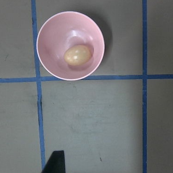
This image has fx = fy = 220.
Is it more than 10 inches from the camera to the egg at (77, 54)?
[a] No
[b] Yes
b
Find the depth of the point at (147, 143).
[a] 43 inches
[b] 9 inches
[c] 4 inches
[d] 19 inches
d
The point at (86, 85) is less than 38 inches from camera, true?
[a] Yes
[b] No
a
How much is the distance from the point at (119, 49) to the egg at (77, 54)?
[a] 5 inches
[b] 4 inches
[c] 3 inches
[d] 8 inches
b
Can you estimate how far the point at (86, 85) is from the point at (125, 108)?
[a] 2 inches
[b] 4 inches
b
Can you tell how far the point at (158, 16) is from the camera?
[a] 9 inches
[b] 34 inches
[c] 66 inches
[d] 18 inches
d
How far away from the viewer does the point at (49, 30) sit?
[a] 33 inches
[b] 18 inches
b
What's the range from the camera to the point at (119, 49)?
[a] 19 inches
[b] 11 inches
a
